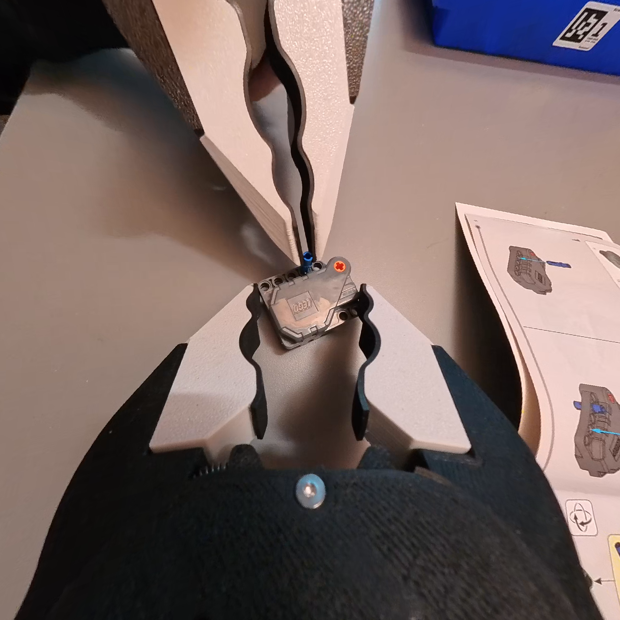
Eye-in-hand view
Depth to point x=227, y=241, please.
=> 0.162 m
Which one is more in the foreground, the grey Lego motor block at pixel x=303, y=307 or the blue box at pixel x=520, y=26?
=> the grey Lego motor block
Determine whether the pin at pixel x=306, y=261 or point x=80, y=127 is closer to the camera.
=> the pin at pixel x=306, y=261
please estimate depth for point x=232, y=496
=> 0.049 m
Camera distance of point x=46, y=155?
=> 0.163 m
